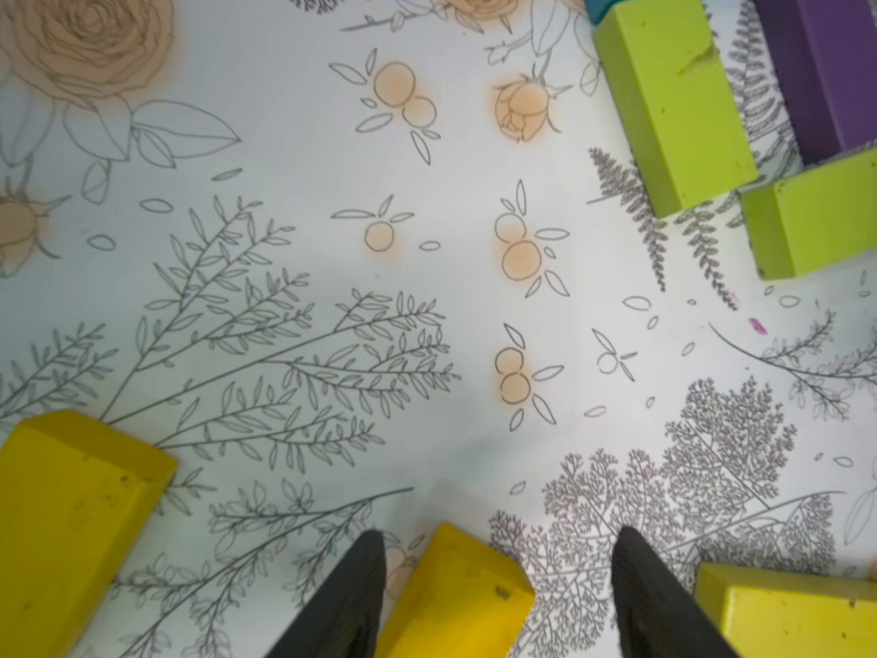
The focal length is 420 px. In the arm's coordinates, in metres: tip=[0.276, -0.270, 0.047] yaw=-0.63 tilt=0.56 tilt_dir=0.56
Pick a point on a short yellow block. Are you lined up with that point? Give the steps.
Short yellow block: pixel (459, 599)
Where the gripper would land: (468, 495)
Offset right in the picture ≈ -0.005 m
Offset up in the picture ≈ -0.020 m
Picture right, in the arm's axes = (cos(yaw), sin(yaw)) = (cos(-0.63), sin(-0.63)) = (0.808, -0.589)
Picture up, in the arm's axes = (-sin(yaw), cos(yaw)) = (0.589, 0.808)
Move = offset right × picture right + offset up × picture up = -0.005 × (0.808, -0.589) + (-0.020) × (0.589, 0.808) = (-0.016, -0.013) m
New position = tip + move = (0.276, -0.270) + (-0.016, -0.013) = (0.260, -0.283) m
Distance to move = √((-0.016)² + (-0.013)²) = 0.021 m
Lined up (within 0.02 m)? 0.021 ≥ 0.02, so no
